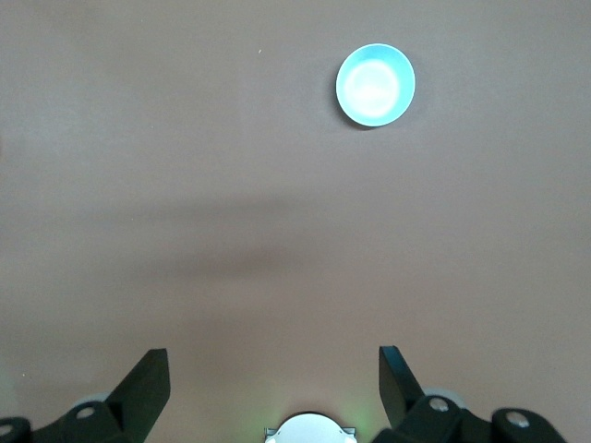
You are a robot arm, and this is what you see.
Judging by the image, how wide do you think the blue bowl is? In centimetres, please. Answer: Close to 12.2 centimetres.
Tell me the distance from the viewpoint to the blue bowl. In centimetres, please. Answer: I'd estimate 57.4 centimetres.
